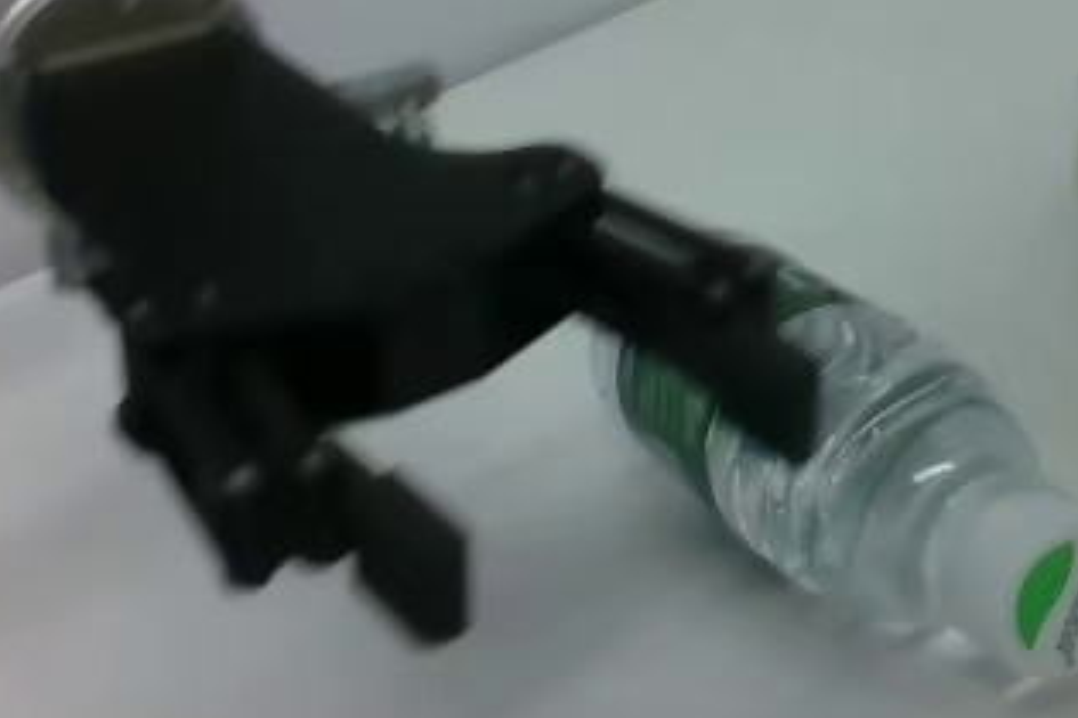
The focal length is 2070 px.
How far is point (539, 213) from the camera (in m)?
0.351
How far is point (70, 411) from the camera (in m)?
0.686
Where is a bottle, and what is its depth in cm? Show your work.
Location: (847, 466)
Edges: (798, 584), (964, 362)
Apparent span = √((964 − 798)² + (584 − 362)²) = 277 px
True span ≈ 5.8 cm
Distance from the camera = focal length × true span ÷ apparent span = 2070 × 5.8 ÷ 277 = 43.3 cm
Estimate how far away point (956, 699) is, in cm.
41.2
